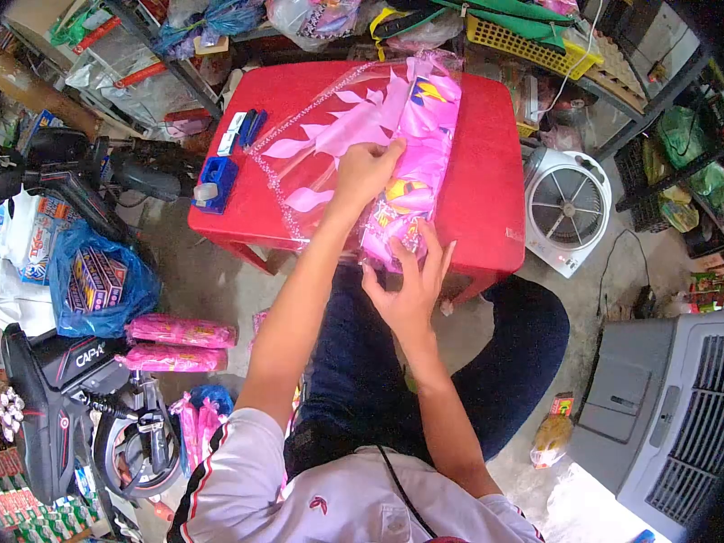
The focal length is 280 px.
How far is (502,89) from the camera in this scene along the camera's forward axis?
0.45m

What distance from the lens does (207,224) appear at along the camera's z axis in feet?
1.53

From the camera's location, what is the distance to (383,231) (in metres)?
0.38

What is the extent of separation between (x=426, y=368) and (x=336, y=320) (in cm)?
28.3

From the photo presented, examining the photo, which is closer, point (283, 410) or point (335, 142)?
point (283, 410)

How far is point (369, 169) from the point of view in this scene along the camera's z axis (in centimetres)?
34.0

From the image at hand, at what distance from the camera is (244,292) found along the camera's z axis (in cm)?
93.1

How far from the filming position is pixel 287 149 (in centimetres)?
46.3

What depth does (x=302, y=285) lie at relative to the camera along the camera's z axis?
332mm

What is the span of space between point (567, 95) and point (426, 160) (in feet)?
2.53

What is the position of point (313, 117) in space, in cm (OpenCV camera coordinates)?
(-9.0, -30.1, 47.9)

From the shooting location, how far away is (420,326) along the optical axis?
14.94 inches

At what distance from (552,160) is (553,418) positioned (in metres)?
0.91

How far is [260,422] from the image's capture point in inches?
9.90

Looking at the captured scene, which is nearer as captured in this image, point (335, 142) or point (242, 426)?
point (242, 426)

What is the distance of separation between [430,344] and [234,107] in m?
0.60

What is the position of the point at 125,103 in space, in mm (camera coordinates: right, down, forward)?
(-1133, -835, 791)

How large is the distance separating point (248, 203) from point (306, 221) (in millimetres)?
125

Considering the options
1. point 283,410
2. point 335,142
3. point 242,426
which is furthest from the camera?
point 335,142

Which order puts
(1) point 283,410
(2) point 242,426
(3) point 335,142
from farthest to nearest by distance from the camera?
(3) point 335,142, (1) point 283,410, (2) point 242,426

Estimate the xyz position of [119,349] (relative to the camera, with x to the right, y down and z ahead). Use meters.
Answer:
(-0.700, 0.229, 0.555)

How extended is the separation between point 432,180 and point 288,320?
10.87 inches
